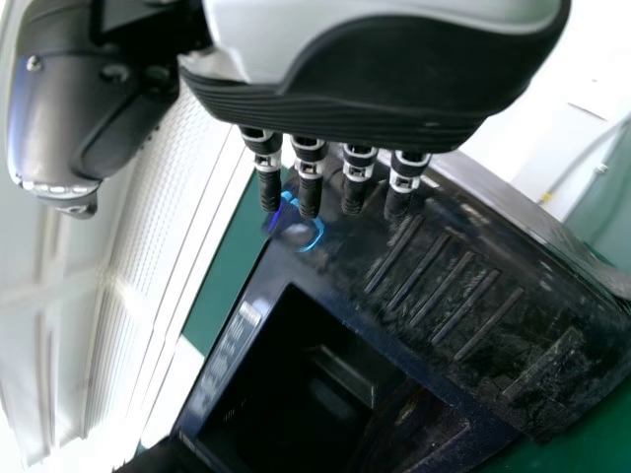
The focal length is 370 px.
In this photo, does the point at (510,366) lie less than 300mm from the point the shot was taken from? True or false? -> true
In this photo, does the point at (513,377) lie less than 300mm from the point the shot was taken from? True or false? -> true
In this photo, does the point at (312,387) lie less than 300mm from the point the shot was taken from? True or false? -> false
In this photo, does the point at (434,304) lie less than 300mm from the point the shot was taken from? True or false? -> true
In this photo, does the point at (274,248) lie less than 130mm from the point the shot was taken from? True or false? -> false
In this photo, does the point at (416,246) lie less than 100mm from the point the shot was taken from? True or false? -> false
